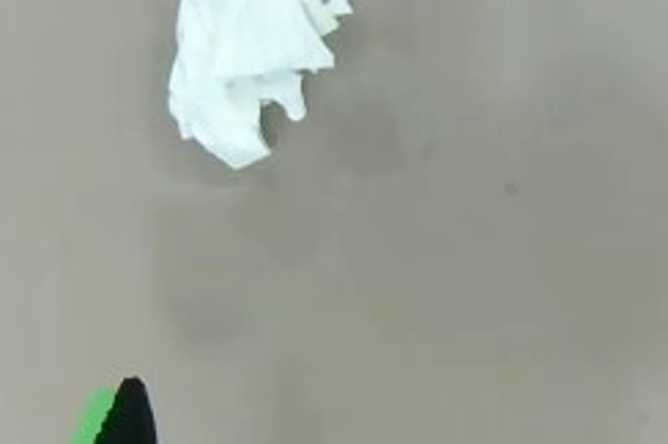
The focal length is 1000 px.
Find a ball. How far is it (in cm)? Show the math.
Pixel: (255, 31)
Opposite edges: (176, 24), (326, 37)
Size in the image = sqrt((326 - 176)**2 + (37 - 24)**2) = 151 px
Real size ~ 4.0 cm
Depth = focal length * real size / size in the image = 1000 * 4.0 / 151 = 26.5 cm
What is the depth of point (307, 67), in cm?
26.5
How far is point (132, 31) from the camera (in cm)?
27.0
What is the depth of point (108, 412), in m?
0.121
